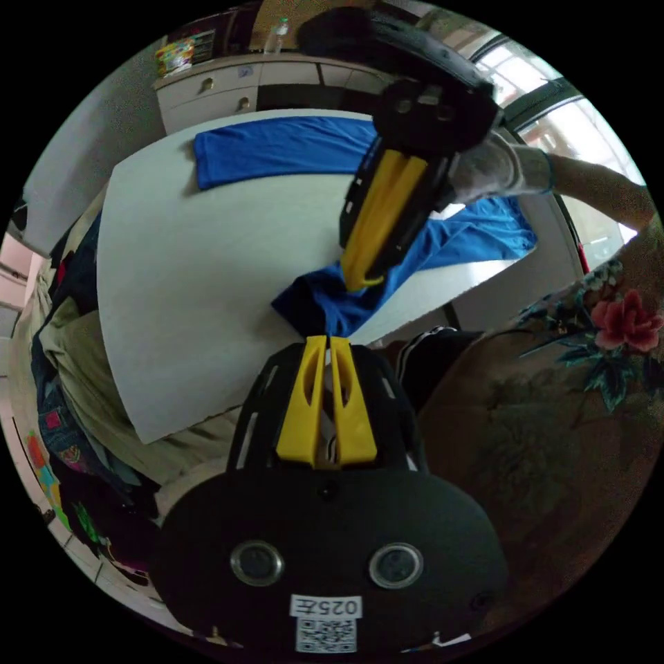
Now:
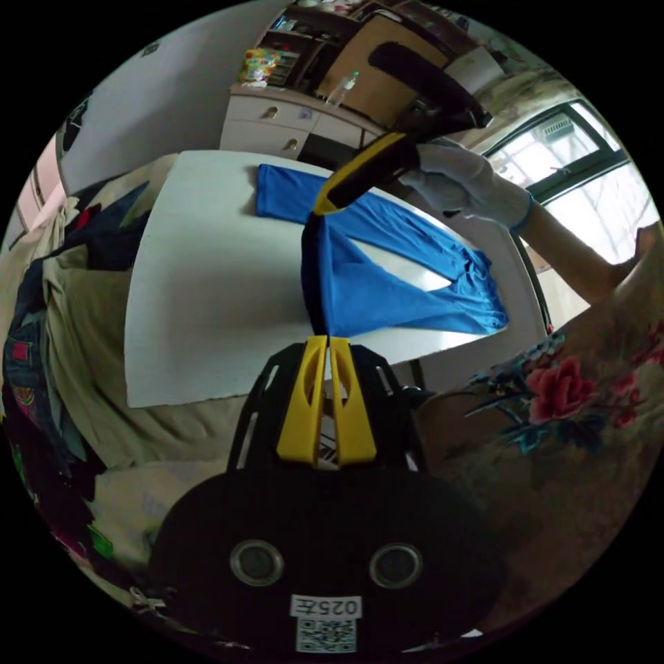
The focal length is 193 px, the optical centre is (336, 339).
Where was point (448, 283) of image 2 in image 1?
[465, 206]
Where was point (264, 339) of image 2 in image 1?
[246, 334]
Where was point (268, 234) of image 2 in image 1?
[220, 205]
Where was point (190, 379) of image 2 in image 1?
[183, 402]
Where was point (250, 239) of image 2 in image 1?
[201, 220]
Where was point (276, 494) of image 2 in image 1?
on the gripper
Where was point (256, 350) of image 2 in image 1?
[241, 349]
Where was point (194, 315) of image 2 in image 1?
[164, 333]
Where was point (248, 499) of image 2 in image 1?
on the gripper
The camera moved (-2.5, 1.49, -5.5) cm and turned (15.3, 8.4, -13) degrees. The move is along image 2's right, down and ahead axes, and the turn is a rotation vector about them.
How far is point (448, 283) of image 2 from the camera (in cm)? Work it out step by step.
Match in image 1: (465, 206)
Lens distortion: too large to triangulate
Estimated depth ~ 43.3 cm
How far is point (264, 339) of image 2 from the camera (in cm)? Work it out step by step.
Match in image 1: (246, 334)
Lens distortion: small
With the camera's turn undone = (246, 334) rotated by (-15.3, -8.4, 13) degrees = (205, 362)
Disparity in x = 205 - 264 = -59 px
Pixels from centre = 205 - 336 = -131 px
Depth = (focal length * move right - pixels from centre * move ahead) / disparity = (193 * (-2.5) - (-131) * (-5.5)) / (-59) = (-482.5 - 720.5) / (-59) = -1203 / (-59) = 20.4 cm
